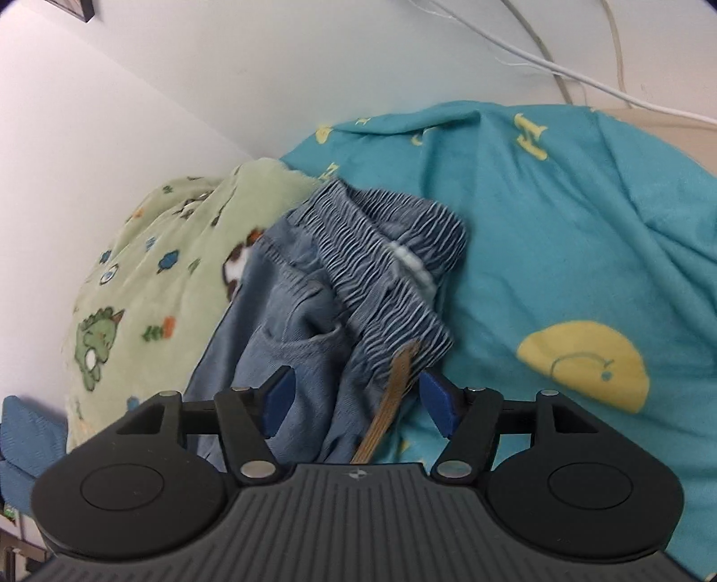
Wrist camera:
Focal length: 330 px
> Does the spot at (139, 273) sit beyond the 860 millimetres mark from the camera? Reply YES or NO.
NO
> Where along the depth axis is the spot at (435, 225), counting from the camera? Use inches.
Depth: 8.0 inches.
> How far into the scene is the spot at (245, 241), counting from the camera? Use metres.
The depth is 0.404 metres.
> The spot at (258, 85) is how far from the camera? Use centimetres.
I'd estimate 57.2 centimetres.
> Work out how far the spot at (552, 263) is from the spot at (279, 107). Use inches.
My estimate is 26.3 inches.
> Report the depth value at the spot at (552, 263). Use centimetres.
16.7 centimetres from the camera.
